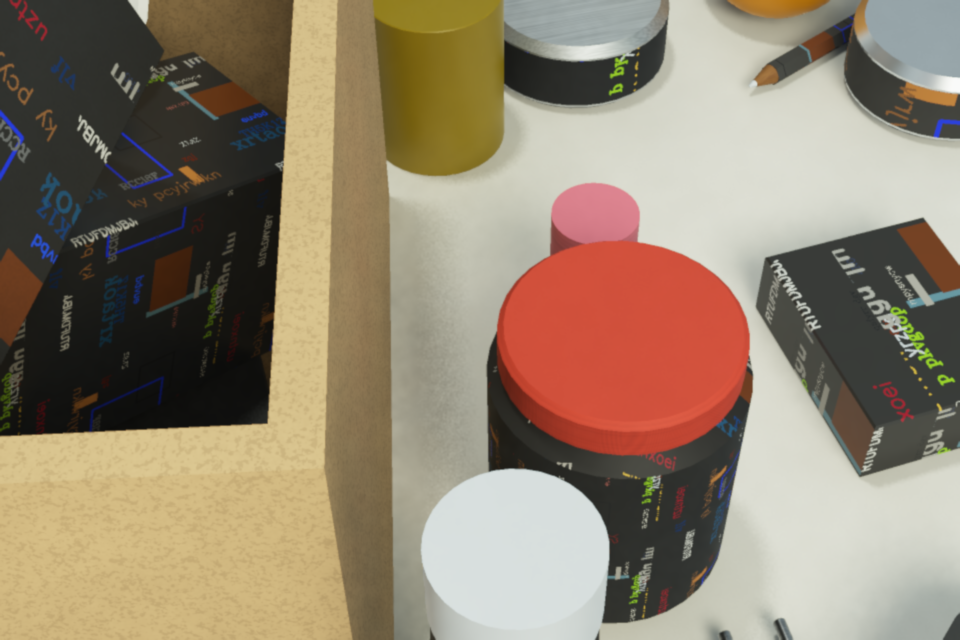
The picture puts the cylinder at column 441, row 82 at a depth of 58.5 cm.
The z-distance from the camera to the spot at pixel column 470, row 353 is 55.7 cm.
Going straight from the pencil at column 804, row 54 to the cylinder at column 441, row 82 covers 18.3 cm.
